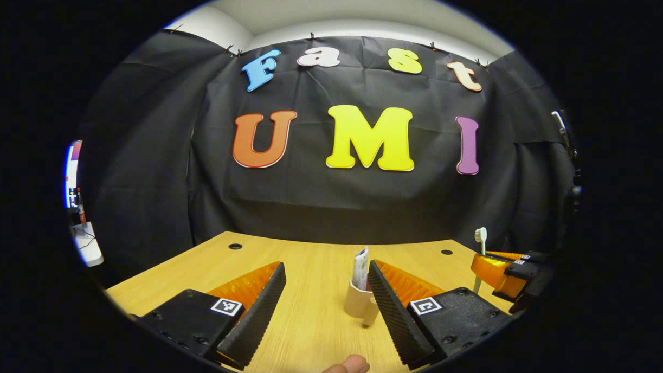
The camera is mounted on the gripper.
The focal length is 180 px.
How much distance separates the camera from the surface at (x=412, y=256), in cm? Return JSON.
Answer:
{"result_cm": 49.7}
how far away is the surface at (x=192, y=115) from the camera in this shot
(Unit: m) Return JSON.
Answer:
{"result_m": 0.555}
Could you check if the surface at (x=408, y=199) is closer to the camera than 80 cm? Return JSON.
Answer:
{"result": true}
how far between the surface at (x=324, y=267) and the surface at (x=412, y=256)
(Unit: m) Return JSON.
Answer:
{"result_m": 0.301}
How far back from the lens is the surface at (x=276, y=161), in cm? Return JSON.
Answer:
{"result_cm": 64.7}
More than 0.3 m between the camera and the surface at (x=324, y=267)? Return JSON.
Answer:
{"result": true}
